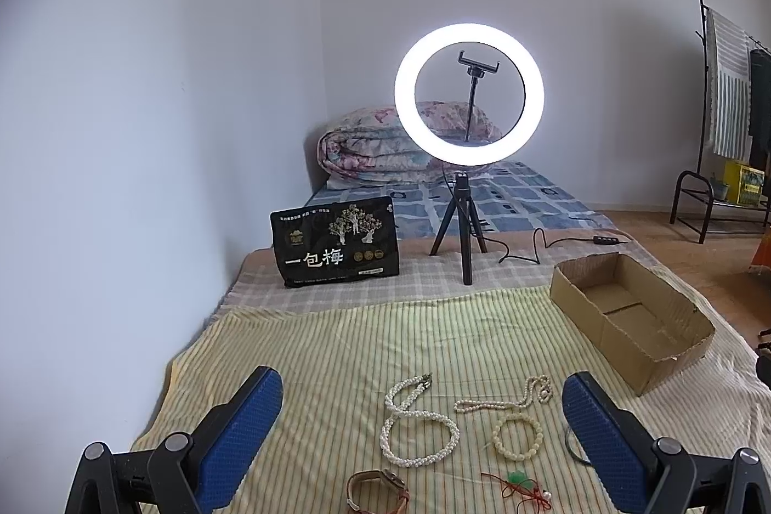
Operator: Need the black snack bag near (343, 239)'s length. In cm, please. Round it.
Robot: 24
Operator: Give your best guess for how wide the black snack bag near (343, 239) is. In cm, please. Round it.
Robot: 15
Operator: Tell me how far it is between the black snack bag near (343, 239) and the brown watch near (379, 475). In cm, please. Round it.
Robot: 44
